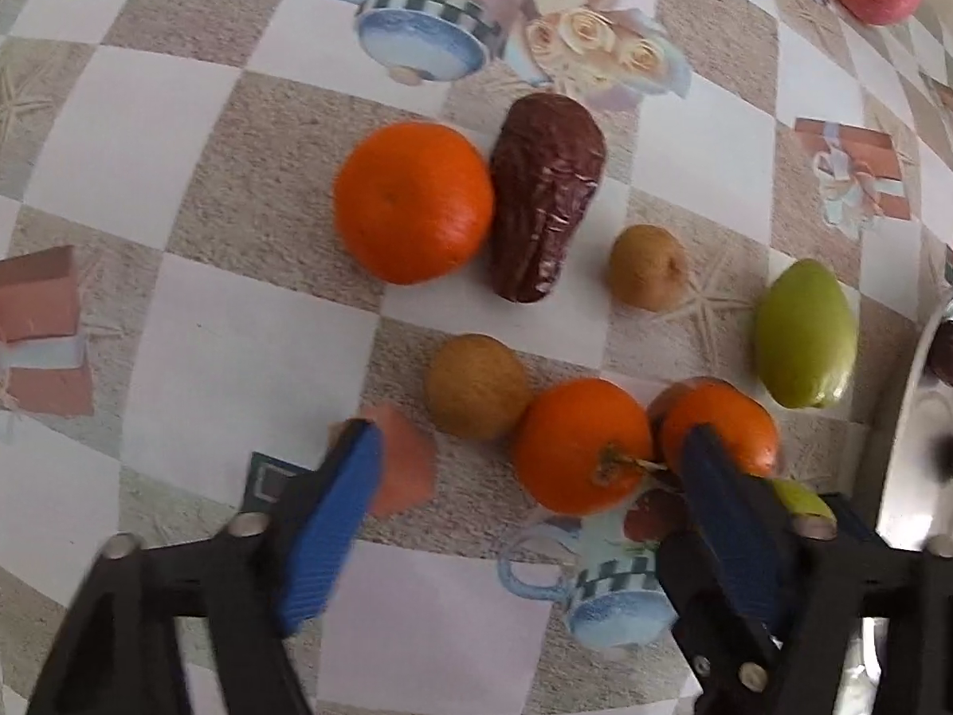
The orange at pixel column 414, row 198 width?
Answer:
3.8 cm
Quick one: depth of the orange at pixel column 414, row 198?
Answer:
10.4 cm
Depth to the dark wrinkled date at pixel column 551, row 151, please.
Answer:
11.7 cm
